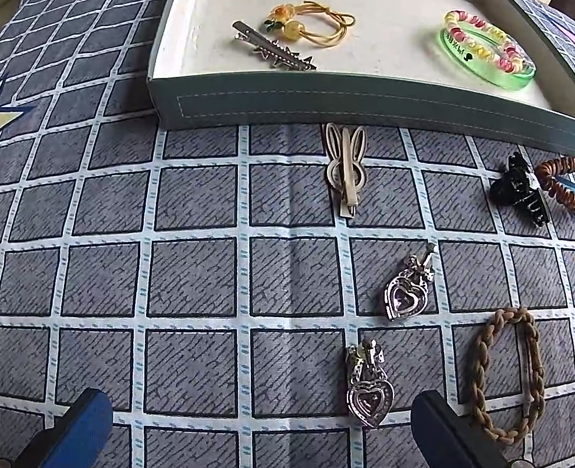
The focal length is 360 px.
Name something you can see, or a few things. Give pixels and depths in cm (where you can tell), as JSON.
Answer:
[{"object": "braided tan tie", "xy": [507, 373]}, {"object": "green bangle", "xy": [486, 49]}, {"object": "yellow hair tie", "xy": [308, 21]}, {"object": "beige bunny clip", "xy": [346, 166], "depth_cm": 16.9}, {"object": "shallow teal tray", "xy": [373, 105], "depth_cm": 17.2}, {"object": "silver clip", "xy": [273, 46], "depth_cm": 20.0}]

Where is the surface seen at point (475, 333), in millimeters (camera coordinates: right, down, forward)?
(85, 41, 140)

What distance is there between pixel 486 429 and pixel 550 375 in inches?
2.05

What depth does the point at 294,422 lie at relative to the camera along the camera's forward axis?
0.398ft

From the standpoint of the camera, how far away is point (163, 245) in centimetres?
15.1

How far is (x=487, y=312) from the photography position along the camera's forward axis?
0.145 metres

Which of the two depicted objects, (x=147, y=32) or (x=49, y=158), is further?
(x=147, y=32)

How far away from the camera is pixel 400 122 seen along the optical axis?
0.602 ft

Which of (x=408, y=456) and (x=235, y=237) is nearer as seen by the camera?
(x=408, y=456)

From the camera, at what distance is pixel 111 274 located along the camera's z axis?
0.144 meters

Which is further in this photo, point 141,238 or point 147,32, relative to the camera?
point 147,32

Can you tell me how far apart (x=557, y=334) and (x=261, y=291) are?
15.2 centimetres

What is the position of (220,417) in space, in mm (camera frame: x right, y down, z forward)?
(-25, 69, 121)

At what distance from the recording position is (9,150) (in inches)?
6.96

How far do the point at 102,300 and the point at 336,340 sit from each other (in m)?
0.101

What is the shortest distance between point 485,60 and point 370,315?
0.622 ft

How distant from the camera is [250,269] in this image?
148mm

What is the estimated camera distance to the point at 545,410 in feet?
0.408
